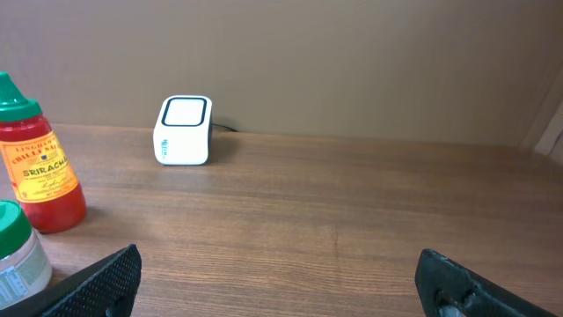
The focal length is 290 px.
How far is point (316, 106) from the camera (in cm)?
60.4
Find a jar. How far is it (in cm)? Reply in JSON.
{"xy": [26, 269], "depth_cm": 24.2}
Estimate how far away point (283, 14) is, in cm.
52.2
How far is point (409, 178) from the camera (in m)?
0.49
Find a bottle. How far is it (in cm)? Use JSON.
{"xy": [47, 188], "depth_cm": 31.3}
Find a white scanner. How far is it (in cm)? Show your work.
Location: (182, 128)
Edge pixels: (154, 130), (210, 130)
Size in pixels = 210 - 154 = 56 px
Actual size ≈ 9.3 cm
Depth = focal length * actual size / size in pixels = 290 * 9.3 / 56 = 48.2 cm
